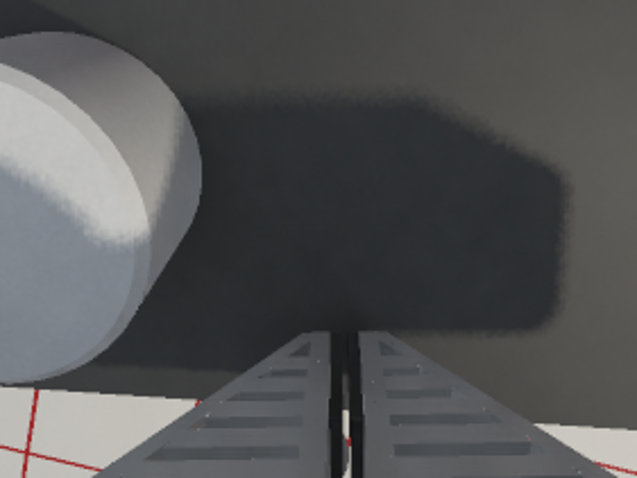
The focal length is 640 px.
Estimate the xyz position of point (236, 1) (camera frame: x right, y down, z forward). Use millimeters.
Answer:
(-12, -35, 92)

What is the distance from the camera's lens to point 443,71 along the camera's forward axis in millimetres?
94

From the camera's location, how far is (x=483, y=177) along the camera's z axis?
100mm

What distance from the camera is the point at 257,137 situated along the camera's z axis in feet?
0.326

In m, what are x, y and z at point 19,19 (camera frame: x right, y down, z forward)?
(-0.044, -0.033, 0.094)

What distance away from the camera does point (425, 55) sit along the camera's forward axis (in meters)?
0.093

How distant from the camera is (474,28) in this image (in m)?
0.091

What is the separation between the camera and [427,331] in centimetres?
11.2

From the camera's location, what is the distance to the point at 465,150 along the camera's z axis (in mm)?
99

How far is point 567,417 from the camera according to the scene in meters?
0.117

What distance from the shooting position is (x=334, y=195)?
103 millimetres
